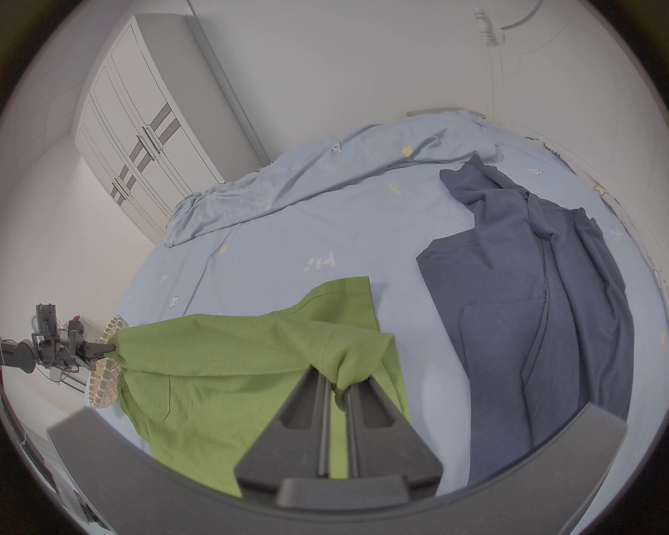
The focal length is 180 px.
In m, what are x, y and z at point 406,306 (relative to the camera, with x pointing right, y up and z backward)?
(0.080, -0.043, -0.192)

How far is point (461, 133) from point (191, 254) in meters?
0.87

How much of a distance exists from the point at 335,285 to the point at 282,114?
1.47 m

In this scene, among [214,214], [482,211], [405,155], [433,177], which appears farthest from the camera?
[214,214]

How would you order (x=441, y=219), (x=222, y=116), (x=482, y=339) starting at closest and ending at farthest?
(x=482, y=339) → (x=441, y=219) → (x=222, y=116)

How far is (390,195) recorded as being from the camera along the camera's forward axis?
336 millimetres

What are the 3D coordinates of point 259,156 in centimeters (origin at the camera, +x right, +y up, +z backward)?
(-63.3, 93.2, -129.9)

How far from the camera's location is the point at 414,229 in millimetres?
260

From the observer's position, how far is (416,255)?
229 mm

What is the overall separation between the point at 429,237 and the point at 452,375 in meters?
0.18

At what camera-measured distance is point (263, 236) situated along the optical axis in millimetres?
389

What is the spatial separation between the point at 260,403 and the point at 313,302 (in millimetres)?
128

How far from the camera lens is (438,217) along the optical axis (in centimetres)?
25.9

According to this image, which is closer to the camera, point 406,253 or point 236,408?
point 236,408

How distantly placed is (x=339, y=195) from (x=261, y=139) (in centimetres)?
132.1

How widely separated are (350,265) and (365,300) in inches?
2.88

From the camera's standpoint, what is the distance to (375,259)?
24.7cm

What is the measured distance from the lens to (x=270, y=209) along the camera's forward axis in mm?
451

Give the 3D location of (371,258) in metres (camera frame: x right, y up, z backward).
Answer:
(0.052, 0.012, -0.250)

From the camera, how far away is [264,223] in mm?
433

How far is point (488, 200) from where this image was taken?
0.20 meters

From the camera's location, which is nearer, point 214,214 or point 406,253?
point 406,253

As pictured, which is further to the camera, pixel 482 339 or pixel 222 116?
pixel 222 116
